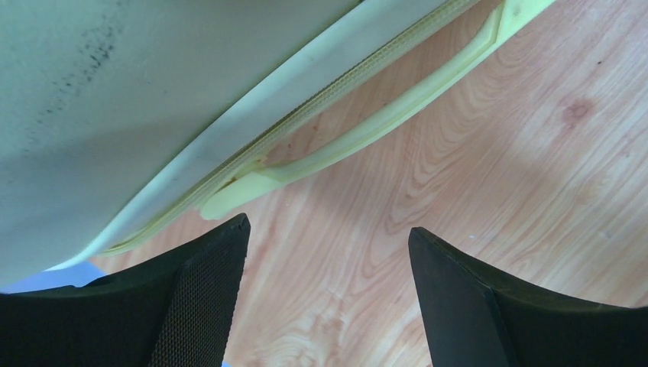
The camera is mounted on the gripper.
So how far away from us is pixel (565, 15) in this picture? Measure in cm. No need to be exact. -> 17 cm
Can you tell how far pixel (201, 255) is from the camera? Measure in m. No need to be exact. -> 0.11 m
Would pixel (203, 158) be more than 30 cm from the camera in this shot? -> no
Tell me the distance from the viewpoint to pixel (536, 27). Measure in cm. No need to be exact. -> 18 cm
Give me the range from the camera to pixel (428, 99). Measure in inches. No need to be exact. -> 5 in
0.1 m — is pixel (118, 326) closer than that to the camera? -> yes
